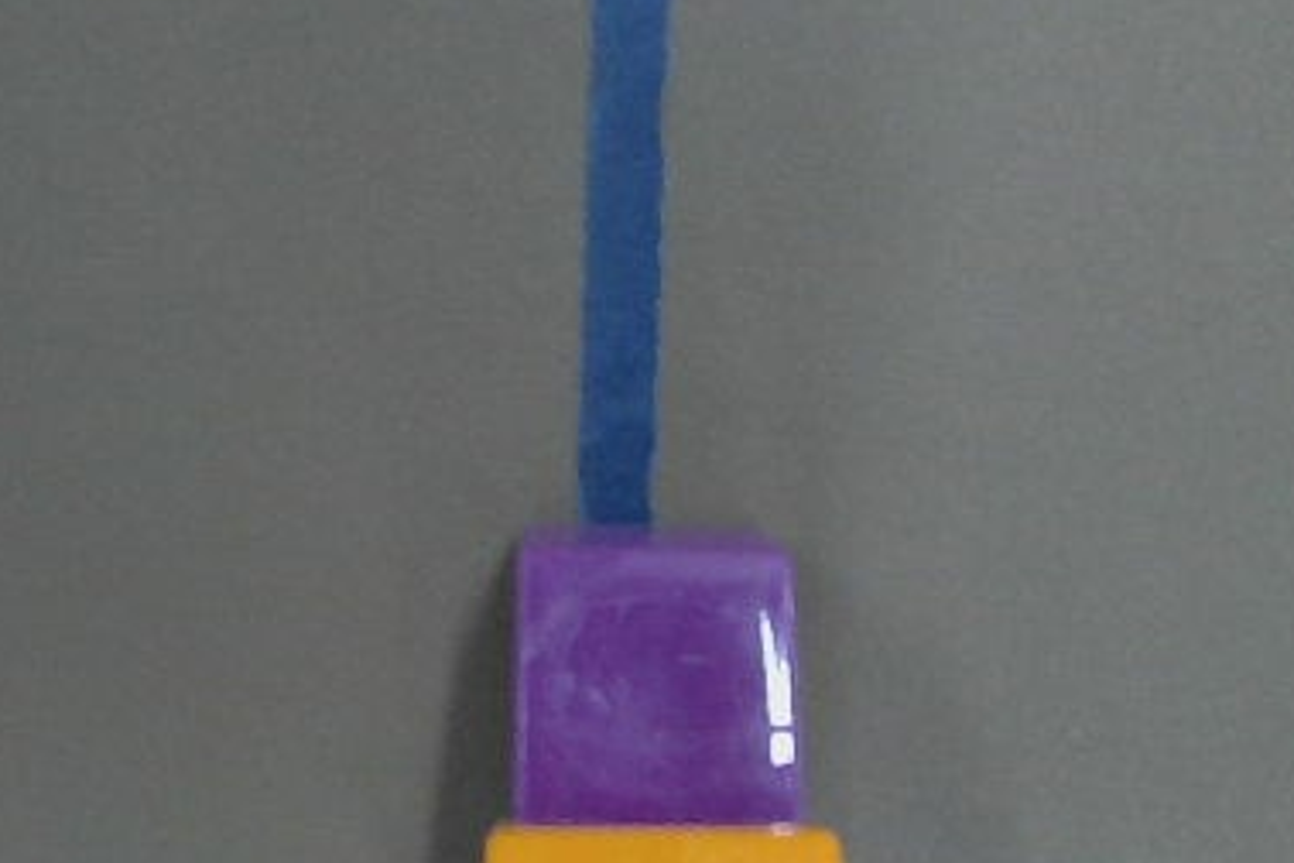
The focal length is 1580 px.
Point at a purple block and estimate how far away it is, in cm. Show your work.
Pixel: (655, 642)
Opposite edges: (518, 678), (795, 678)
Apparent size = 795 − 518 = 277 px
Real size ≈ 3.1 cm
Distance from the camera = focal length × real size ÷ apparent size = 1580 × 3.1 ÷ 277 = 17.7 cm
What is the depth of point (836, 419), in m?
0.20
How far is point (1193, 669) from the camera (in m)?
0.20
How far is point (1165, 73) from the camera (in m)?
0.20
